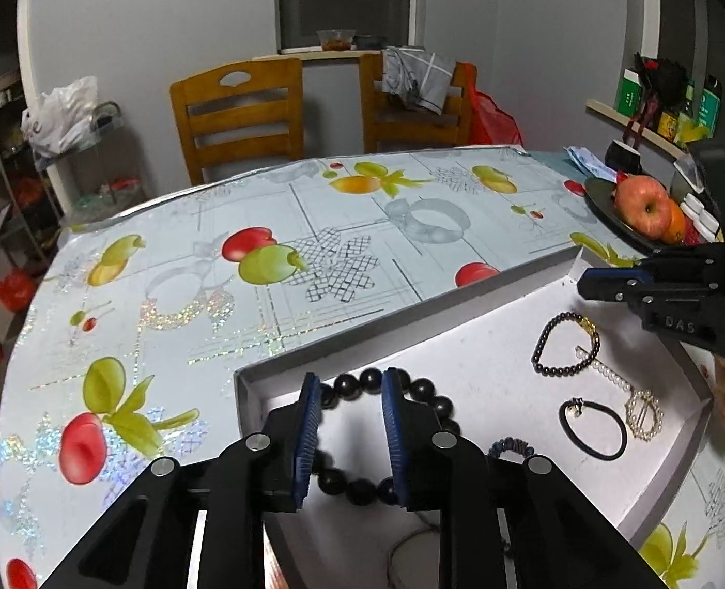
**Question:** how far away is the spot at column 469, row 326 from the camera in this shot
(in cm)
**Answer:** 21.4 centimetres.

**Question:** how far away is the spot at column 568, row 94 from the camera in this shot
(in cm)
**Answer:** 76.2 centimetres.

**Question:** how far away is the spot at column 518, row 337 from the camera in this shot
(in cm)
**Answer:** 20.8 centimetres.

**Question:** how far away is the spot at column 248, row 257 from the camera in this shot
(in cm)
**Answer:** 26.9 centimetres.

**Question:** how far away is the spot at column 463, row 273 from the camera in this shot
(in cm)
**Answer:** 26.0 centimetres.

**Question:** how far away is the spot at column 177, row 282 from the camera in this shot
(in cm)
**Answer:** 24.6 centimetres.

